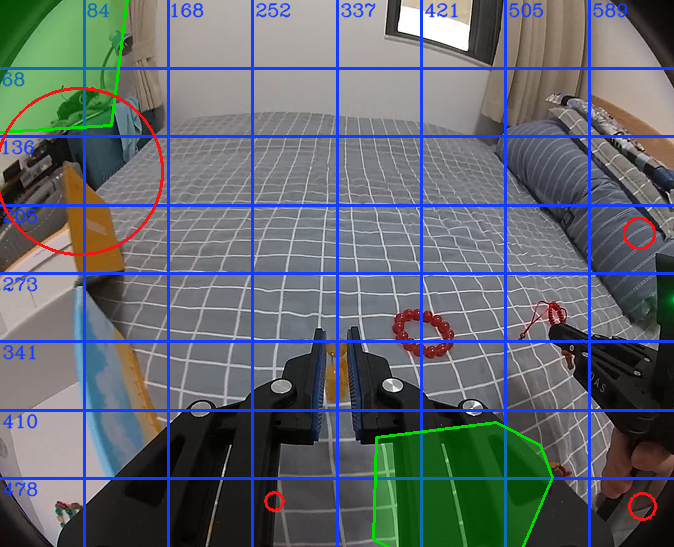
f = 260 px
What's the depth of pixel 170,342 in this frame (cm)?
24.7 cm
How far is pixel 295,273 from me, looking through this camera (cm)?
34.9 cm
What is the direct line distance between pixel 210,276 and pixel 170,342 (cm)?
11.5 cm
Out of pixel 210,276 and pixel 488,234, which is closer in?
pixel 210,276
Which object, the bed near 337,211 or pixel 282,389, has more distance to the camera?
the bed near 337,211
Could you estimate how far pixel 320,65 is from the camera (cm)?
75.5 cm
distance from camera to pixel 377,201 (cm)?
52.7 cm
